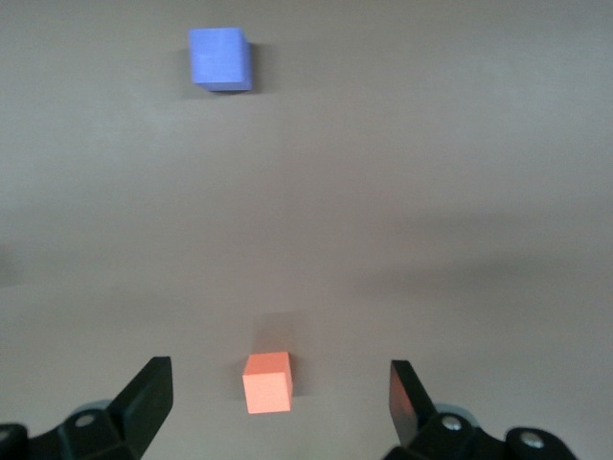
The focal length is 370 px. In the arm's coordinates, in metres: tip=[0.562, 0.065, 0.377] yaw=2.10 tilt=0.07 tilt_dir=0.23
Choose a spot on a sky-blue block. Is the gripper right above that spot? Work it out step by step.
Sky-blue block: pixel (220, 53)
Going straight down, the gripper lands at: (304, 224)
Offset right in the image ≈ -0.093 m
Offset up in the image ≈ 0.218 m
Image right, in the arm's axes = (cos(yaw), sin(yaw)) = (cos(2.10), sin(2.10)) = (-0.505, 0.863)
Image up, in the arm's axes = (-sin(yaw), cos(yaw)) = (-0.863, -0.505)
Move = offset right × image right + offset up × image up = -0.093 × (-0.505, 0.863) + 0.218 × (-0.863, -0.505) = (-0.141, -0.190) m
New position = tip + move = (0.562, 0.065) + (-0.141, -0.190) = (0.421, -0.125) m
Distance to move = √((-0.141)² + (-0.190)²) = 0.237 m
Lined up (within 0.02 m)? 0.237 ≥ 0.02, so no
